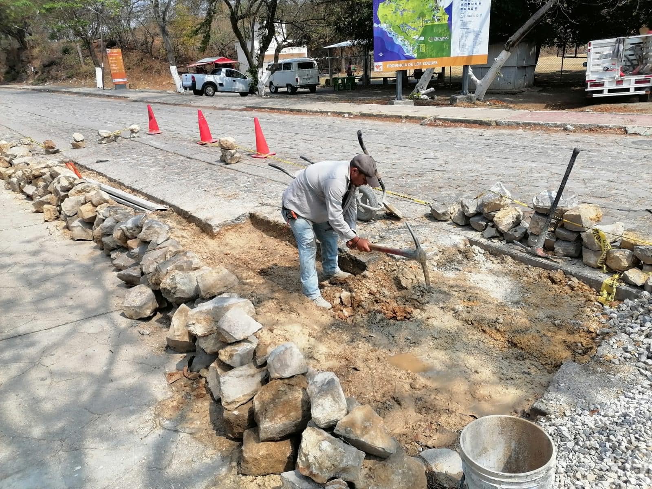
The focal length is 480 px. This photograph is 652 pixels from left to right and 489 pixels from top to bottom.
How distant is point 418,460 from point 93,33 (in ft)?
140

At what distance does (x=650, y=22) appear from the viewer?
1534 cm

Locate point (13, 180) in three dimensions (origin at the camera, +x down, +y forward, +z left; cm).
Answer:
(-126, 945, 618)

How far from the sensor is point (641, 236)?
4605 mm

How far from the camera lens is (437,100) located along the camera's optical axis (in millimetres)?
17297

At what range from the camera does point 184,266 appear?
452 cm

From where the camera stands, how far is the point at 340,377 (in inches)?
132

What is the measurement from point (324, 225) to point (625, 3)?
1615 centimetres

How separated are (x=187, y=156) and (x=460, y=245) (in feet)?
21.9

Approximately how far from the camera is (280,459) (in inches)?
106

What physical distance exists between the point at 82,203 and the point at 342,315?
4869 millimetres

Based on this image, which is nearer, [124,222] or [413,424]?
[413,424]

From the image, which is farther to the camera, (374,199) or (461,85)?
(461,85)

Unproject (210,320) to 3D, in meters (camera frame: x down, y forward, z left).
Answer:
(0.57, 3.61, 0.87)

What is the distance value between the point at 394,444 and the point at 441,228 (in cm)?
321

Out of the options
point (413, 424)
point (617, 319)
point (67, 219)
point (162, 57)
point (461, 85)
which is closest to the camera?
point (413, 424)

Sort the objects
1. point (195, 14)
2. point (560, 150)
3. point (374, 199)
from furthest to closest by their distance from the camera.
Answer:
point (195, 14), point (560, 150), point (374, 199)

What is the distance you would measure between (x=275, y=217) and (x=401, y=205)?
63.0 inches

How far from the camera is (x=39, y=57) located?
45.9m

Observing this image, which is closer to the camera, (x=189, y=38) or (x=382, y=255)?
(x=382, y=255)

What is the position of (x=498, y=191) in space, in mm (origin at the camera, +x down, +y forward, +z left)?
(-568, 5145, -1852)

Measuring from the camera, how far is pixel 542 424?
267 centimetres

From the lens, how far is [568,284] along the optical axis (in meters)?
4.16
